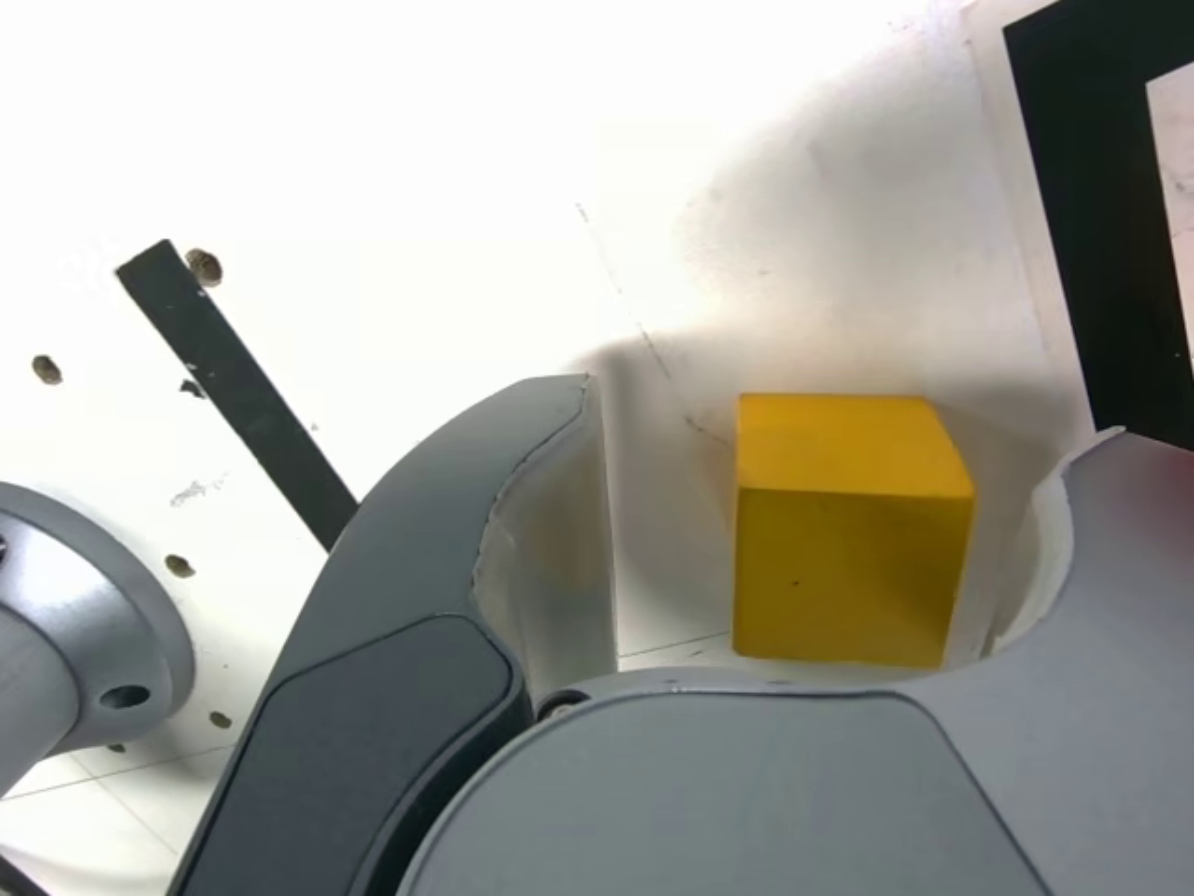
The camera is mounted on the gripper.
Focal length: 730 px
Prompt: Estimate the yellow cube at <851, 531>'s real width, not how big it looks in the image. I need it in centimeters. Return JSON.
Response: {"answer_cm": 4}

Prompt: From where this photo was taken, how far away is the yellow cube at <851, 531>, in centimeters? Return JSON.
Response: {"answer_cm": 13}

